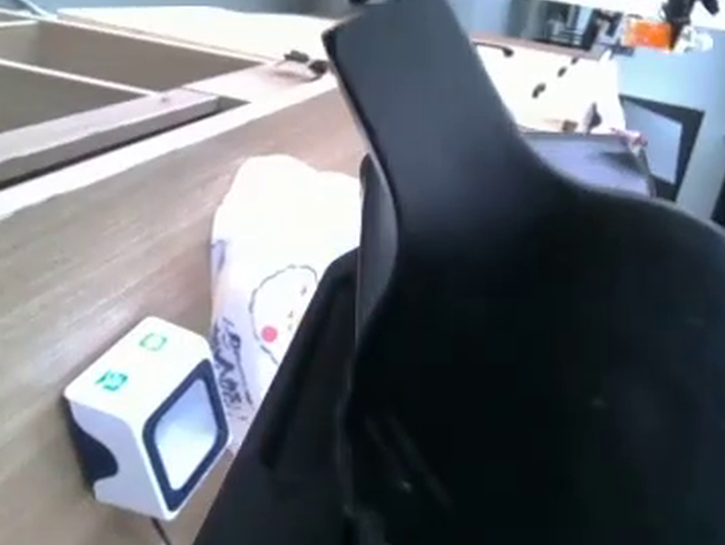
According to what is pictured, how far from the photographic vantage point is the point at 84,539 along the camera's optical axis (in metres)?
0.520

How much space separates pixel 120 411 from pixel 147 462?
42mm

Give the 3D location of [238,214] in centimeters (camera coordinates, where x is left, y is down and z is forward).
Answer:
(9.4, -4.4, 52.2)

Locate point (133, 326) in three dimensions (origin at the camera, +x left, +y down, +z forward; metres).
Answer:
(0.170, 0.041, 0.511)

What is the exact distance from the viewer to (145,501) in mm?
467

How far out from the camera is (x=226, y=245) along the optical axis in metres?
0.532

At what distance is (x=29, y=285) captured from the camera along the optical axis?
40.6 cm

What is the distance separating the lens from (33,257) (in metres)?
0.404

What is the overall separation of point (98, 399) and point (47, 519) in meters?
0.117

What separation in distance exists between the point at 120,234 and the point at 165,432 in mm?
138

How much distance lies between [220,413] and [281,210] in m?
0.163

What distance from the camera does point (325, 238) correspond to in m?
0.520

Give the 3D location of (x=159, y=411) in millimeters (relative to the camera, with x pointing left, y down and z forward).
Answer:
(134, 93, 449)

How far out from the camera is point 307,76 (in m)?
0.768

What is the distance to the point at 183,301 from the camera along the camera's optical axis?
0.569 m

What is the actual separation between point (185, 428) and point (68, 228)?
6.21 inches

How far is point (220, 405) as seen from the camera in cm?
51.8
